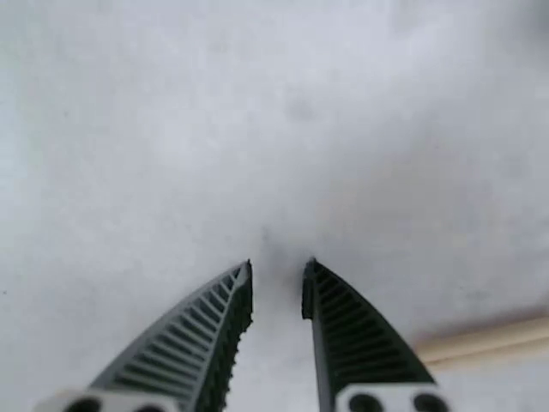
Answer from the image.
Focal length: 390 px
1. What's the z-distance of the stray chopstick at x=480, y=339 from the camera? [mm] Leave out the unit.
138
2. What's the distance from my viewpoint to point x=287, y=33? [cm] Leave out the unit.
13.0
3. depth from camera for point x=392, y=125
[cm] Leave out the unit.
13.1
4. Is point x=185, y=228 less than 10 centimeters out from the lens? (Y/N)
N
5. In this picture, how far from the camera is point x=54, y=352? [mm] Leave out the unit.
160
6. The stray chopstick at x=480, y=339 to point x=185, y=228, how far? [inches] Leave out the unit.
4.5
